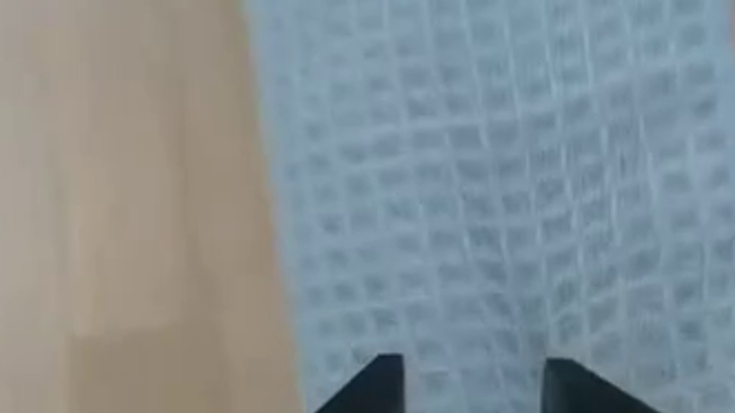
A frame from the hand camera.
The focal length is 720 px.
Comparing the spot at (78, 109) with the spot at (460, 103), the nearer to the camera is the spot at (460, 103).
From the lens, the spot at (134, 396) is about 7 inches away.
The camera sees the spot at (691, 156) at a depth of 5 inches.
